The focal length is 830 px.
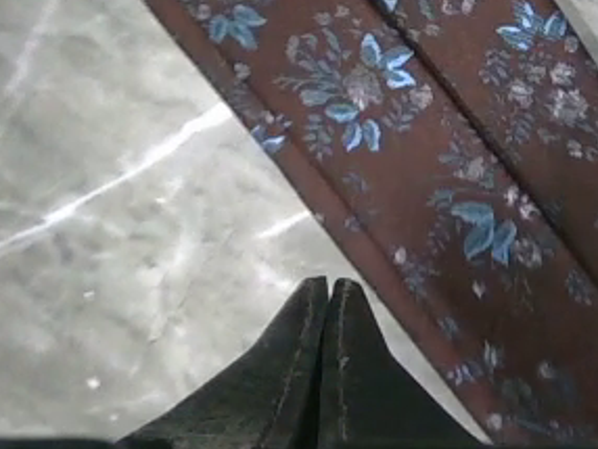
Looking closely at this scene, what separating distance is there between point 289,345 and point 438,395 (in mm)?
98

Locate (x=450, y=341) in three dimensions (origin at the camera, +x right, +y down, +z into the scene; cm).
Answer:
(3.5, 2.7, 18.9)

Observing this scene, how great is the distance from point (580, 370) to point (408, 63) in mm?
79

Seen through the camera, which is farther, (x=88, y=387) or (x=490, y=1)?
(x=88, y=387)

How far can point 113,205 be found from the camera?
0.209 m

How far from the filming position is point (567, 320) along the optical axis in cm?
17.8

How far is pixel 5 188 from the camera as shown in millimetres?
218

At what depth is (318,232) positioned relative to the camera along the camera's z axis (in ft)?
0.636

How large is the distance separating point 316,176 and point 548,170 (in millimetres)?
51

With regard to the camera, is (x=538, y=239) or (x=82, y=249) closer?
(x=538, y=239)

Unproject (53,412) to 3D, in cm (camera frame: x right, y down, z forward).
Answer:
(-6.9, 5.3, 23.7)

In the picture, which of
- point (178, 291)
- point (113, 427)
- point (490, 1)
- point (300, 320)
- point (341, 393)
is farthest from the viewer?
point (113, 427)

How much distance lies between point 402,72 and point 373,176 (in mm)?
24

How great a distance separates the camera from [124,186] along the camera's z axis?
20.6 cm

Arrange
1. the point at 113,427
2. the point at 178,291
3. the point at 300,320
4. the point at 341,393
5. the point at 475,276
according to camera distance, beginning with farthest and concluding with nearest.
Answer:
the point at 113,427 > the point at 178,291 > the point at 475,276 > the point at 300,320 > the point at 341,393

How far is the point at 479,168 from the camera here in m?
0.173

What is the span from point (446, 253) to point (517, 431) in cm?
4.9

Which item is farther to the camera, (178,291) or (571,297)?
(178,291)

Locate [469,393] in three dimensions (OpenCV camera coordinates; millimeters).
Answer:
(41, 40, 194)

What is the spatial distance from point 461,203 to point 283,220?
44mm

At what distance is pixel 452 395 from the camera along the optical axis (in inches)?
7.77

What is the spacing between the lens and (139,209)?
20.7cm

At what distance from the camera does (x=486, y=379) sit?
19.0cm
